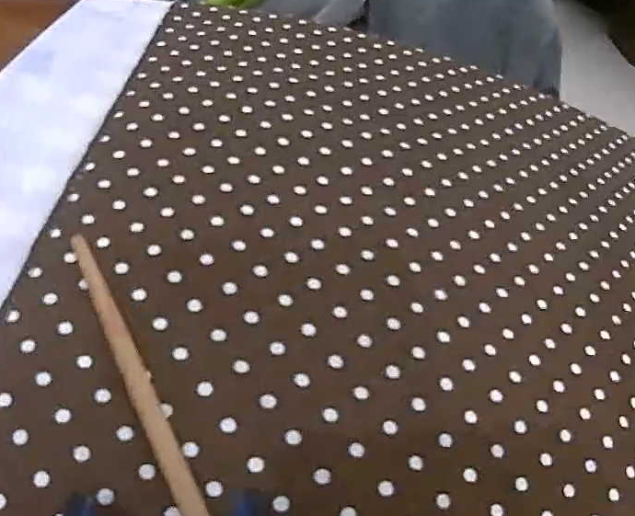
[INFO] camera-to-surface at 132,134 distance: 20.8 centimetres.
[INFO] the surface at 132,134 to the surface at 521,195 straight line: 16.1 centimetres.
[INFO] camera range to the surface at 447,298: 18.7 centimetres.
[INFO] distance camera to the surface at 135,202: 18.5 centimetres.
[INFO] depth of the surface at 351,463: 13.9 centimetres.
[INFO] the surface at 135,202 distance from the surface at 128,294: 4.0 centimetres.
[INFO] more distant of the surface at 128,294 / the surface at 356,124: The surface at 356,124.
